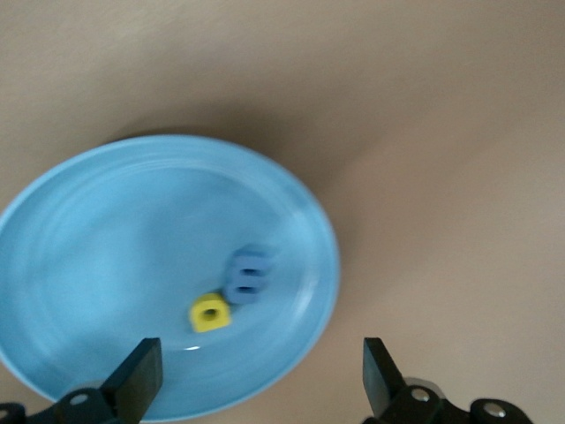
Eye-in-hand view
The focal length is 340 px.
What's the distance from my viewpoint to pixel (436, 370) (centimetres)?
33.6 centimetres
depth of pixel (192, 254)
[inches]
8.4 inches
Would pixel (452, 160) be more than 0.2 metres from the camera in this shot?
Yes
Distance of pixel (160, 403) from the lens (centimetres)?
23.5 centimetres
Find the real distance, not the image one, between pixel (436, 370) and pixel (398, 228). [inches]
7.0 inches
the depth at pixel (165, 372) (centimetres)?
23.7 centimetres
